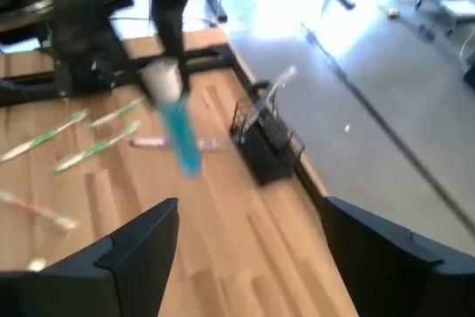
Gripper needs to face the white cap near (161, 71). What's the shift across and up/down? Left by 5.7cm / up by 4.3cm.
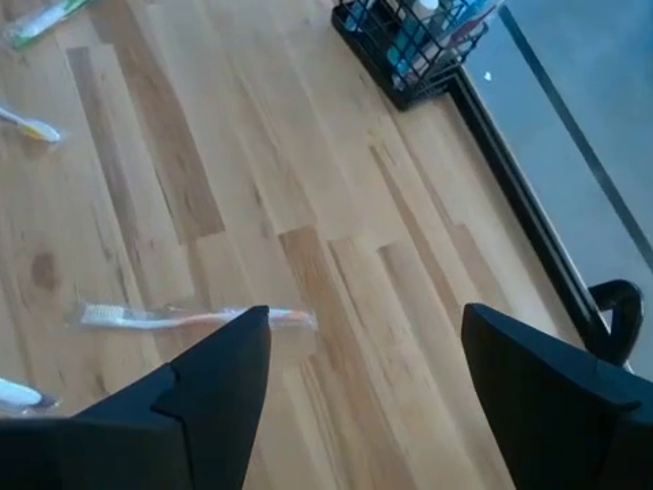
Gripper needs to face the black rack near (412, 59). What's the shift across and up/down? Right by 7.7cm / up by 7.7cm.
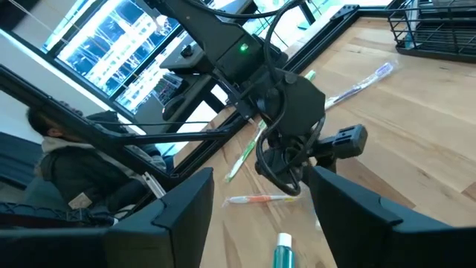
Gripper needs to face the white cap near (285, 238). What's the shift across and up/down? Right by 5.7cm / down by 23.6cm.
